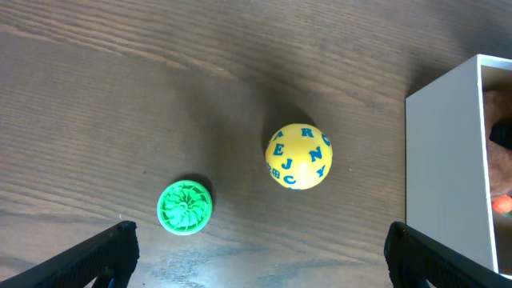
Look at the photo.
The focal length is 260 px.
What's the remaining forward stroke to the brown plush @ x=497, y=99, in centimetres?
Roughly 17.2 cm

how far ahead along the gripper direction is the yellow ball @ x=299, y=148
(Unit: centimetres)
Roughly 13.7 cm

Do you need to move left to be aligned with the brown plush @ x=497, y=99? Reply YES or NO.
NO

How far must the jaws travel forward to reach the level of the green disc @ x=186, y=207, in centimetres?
Roughly 12.5 cm

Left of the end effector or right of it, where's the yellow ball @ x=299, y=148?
Right

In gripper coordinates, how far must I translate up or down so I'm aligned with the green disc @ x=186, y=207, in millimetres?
90 mm down

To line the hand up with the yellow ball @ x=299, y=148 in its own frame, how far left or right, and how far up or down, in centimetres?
3.8 cm to the right, 3.3 cm down

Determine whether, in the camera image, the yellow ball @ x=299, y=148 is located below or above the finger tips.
Above

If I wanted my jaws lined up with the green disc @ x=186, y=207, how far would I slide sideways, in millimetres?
68 mm to the left

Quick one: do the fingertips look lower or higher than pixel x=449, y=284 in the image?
Higher

